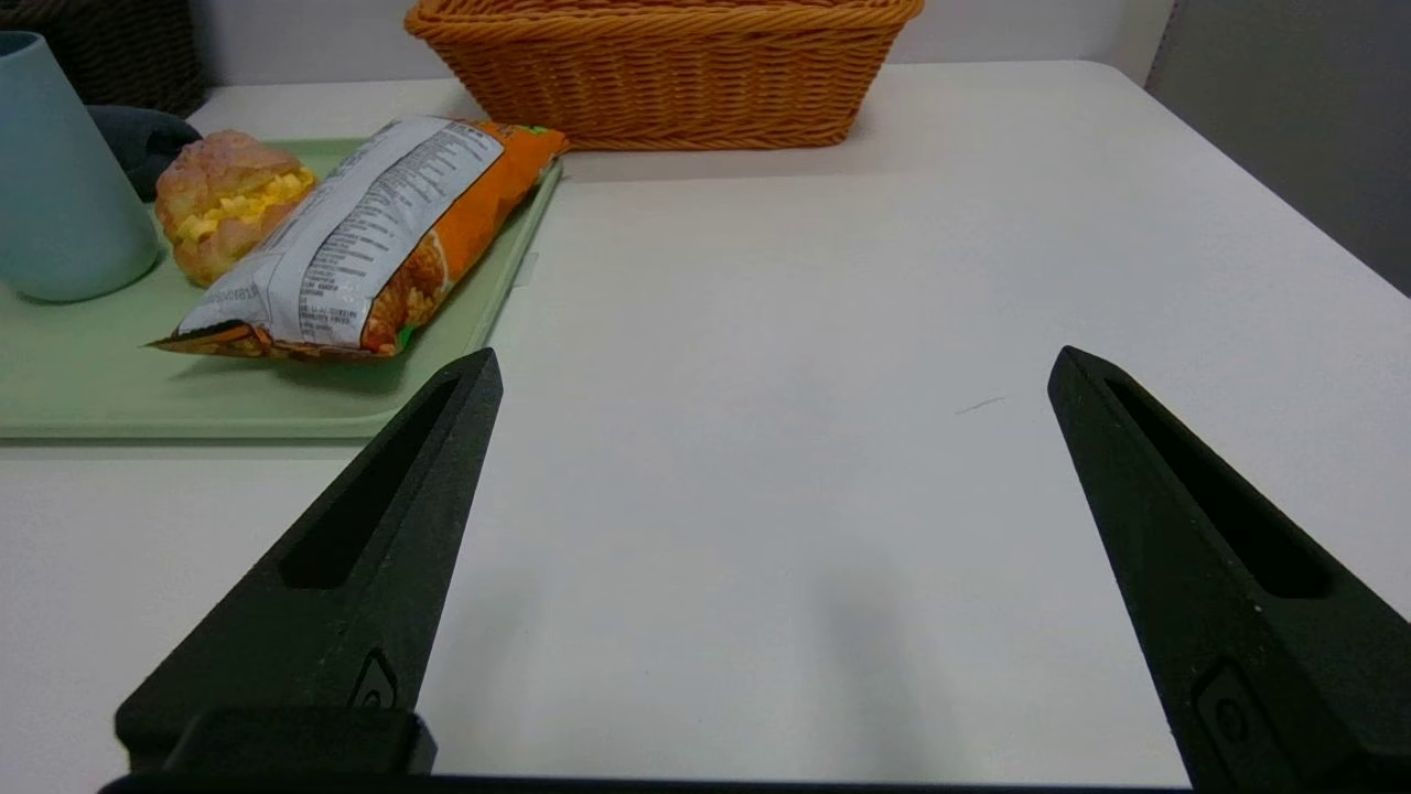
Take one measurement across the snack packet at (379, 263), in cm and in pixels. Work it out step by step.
Actual size ≈ 7.6 cm
Edges: (311, 192), (431, 318)
Size in pixels = √((431 - 311)² + (318 - 192)²) = 174 px
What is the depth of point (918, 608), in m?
0.207
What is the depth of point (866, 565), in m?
0.218
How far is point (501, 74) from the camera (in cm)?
41.4
